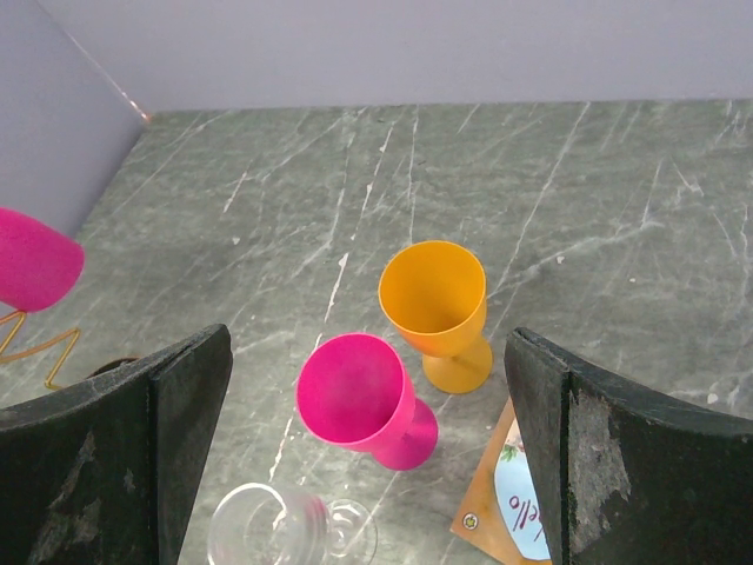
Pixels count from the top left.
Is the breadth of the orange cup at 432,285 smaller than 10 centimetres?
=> Yes
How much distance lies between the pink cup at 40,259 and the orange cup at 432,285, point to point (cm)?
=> 35.5 centimetres
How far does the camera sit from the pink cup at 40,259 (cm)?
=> 41.4 centimetres
